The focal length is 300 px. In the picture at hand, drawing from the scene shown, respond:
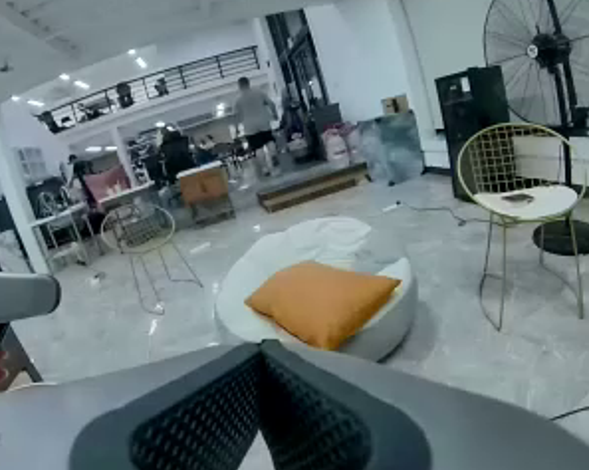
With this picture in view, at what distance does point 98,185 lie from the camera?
11.898ft

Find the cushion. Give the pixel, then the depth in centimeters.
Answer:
(320, 304), 106.6 centimeters

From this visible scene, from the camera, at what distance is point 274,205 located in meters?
3.745

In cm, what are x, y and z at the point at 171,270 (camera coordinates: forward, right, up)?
(264.1, -112.4, -34.7)

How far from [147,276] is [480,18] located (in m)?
3.863

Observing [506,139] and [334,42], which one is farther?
[334,42]

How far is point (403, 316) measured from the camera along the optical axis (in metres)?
1.136

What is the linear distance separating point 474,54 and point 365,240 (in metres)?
2.344

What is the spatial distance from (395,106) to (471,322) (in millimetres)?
3000

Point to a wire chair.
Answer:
[524,185]

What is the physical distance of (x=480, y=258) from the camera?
1.603m

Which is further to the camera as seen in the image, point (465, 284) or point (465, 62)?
point (465, 62)

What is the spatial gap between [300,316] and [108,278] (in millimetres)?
2642

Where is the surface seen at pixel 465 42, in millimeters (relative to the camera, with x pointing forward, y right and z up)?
(2398, 1709, 1806)

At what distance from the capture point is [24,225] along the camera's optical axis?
3277 millimetres

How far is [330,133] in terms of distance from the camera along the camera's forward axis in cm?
422.8

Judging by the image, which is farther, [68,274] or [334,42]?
[334,42]

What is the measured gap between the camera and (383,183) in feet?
11.734

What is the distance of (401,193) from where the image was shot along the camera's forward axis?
10.043ft
